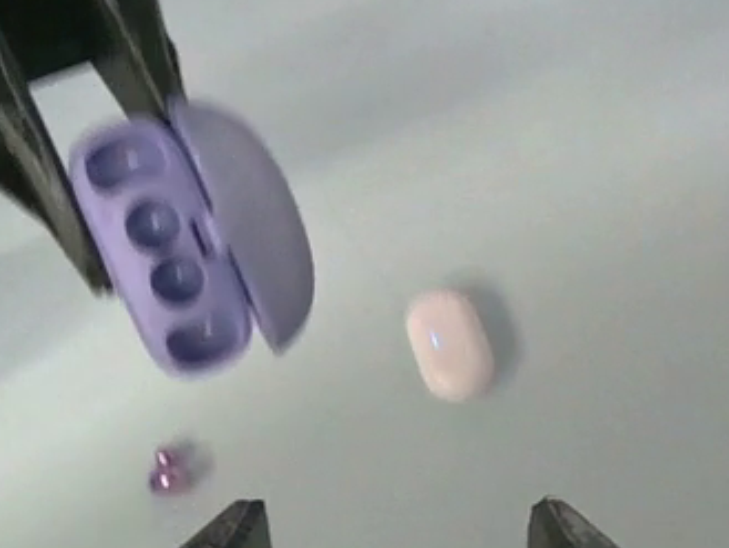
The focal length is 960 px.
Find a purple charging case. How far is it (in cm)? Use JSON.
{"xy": [182, 187], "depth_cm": 22.4}
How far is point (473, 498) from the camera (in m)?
0.500
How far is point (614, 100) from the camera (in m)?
0.598
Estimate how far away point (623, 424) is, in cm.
50.4
